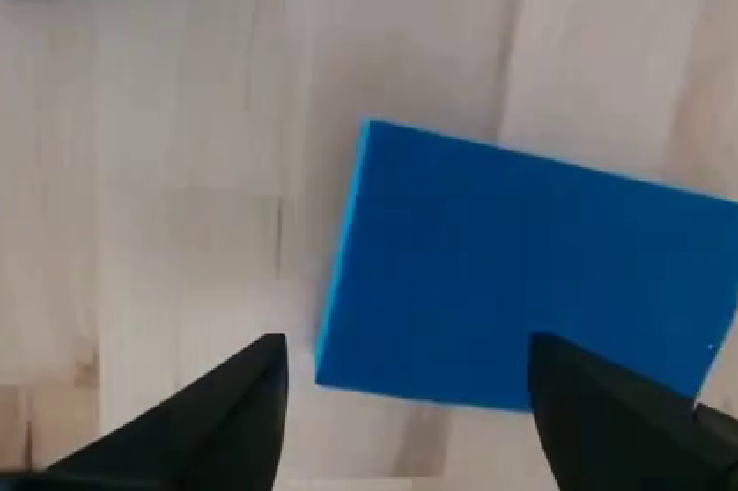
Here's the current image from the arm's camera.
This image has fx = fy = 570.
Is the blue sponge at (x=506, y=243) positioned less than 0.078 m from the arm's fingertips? Yes.
